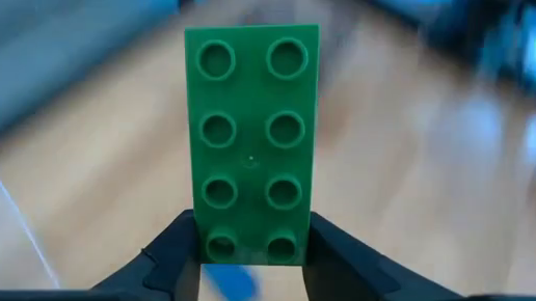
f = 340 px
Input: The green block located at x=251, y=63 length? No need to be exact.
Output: about 0.06 m
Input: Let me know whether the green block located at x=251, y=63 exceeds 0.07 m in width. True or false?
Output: false
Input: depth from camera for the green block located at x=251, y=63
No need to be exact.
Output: about 0.08 m
